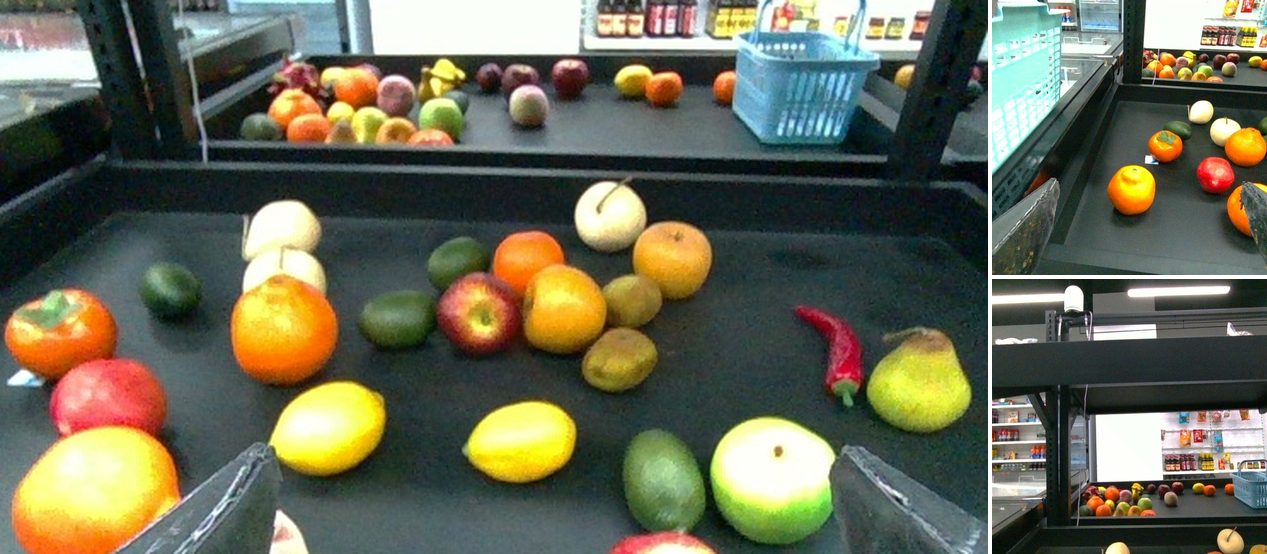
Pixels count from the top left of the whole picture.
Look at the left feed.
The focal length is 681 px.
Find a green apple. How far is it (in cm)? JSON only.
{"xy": [770, 475], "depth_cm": 46.0}
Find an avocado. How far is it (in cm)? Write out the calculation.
Position in the image: (665, 475)
Opposite edges: (622, 480), (704, 480)
Apparent size = 704 − 622 = 82 px
Physical size ≈ 5.8 cm
Depth = focal length × physical size / apparent size = 681 × 5.8 / 82 = 48.2 cm
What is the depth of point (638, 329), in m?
0.734
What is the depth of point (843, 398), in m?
0.620
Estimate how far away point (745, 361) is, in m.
0.680
